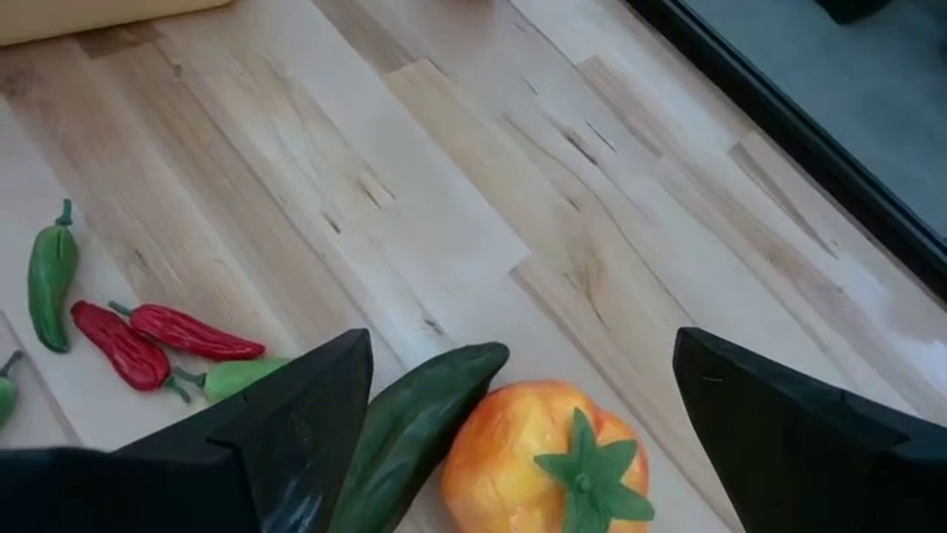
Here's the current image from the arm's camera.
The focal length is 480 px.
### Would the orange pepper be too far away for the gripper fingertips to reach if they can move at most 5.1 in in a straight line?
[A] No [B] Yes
A

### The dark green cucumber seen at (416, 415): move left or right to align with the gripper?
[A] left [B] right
B

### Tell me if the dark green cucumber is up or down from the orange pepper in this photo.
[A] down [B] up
B

